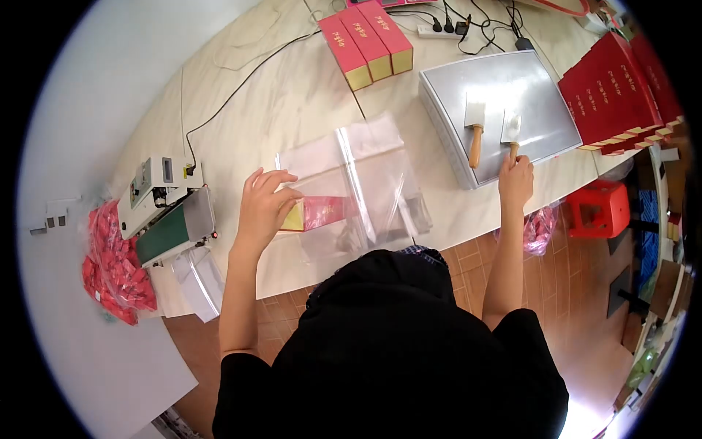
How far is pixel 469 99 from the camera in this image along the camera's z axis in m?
0.429

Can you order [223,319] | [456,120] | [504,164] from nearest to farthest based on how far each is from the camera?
[223,319], [504,164], [456,120]

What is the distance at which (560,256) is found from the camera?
1129 millimetres

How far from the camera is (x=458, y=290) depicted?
1.307 metres

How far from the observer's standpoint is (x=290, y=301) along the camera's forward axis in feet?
4.986

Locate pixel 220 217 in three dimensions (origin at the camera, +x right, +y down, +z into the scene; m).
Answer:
(-0.522, -0.012, 0.738)

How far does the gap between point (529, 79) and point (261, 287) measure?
42.39 inches

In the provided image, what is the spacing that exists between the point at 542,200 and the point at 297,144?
2.578 feet

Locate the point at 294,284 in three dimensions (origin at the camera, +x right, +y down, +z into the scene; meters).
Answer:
(-0.211, 0.208, 0.697)

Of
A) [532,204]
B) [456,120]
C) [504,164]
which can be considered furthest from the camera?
[532,204]

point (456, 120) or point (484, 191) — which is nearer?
point (456, 120)

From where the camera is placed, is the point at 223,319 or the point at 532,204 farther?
the point at 532,204

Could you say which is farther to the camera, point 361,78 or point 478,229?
point 478,229

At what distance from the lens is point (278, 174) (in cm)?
33.1

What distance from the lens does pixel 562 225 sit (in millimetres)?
1117

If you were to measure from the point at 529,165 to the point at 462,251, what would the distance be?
1001mm

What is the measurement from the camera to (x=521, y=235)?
0.329 meters

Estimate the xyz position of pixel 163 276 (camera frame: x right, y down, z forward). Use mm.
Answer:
(-986, 282, 790)

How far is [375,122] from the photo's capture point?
609mm

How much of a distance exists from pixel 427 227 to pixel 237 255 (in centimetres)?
48.8

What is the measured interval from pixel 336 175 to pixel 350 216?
0.123 m

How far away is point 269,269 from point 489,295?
0.643 metres

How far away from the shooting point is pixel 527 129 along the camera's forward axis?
1.322ft
